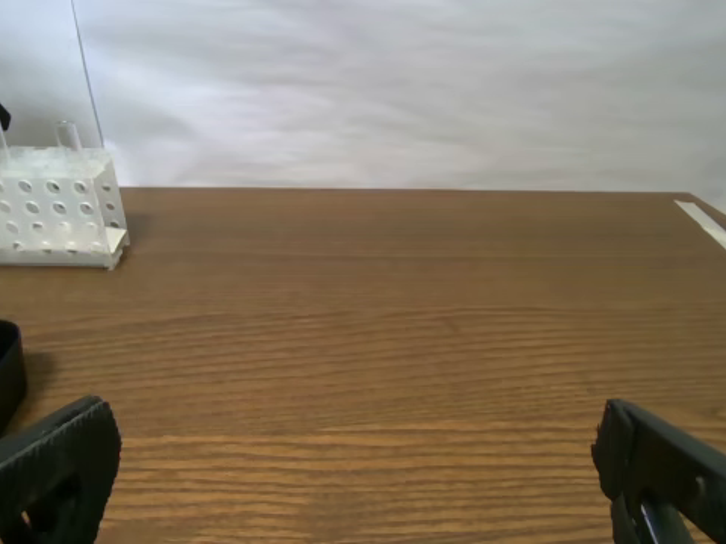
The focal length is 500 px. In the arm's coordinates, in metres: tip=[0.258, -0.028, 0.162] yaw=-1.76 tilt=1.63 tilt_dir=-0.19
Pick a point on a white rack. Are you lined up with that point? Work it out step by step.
White rack: pixel (15, 209)
Going straight down, the gripper lands: below the image
Gap right in the image ≈ -0.299 m
Gap up in the image ≈ 0.292 m
Image right, in the arm's axes = (cos(yaw), sin(yaw)) = (cos(-1.76), sin(-1.76)) = (-0.188, -0.982)
Image up, in the arm's axes = (-sin(yaw), cos(yaw)) = (0.982, -0.188)
Move = gap right * image right + gap up * image up = -0.299 * (-0.188, -0.982) + 0.292 * (0.982, -0.188) = (0.343, 0.239) m
New position = tip + move = (0.258, -0.028) + (0.343, 0.239) = (0.601, 0.211) m
Distance to move = sqrt(0.343^2 + 0.239^2) = 0.418 m
Lined up (within 0.02 m)? 0.418 >= 0.02, so no
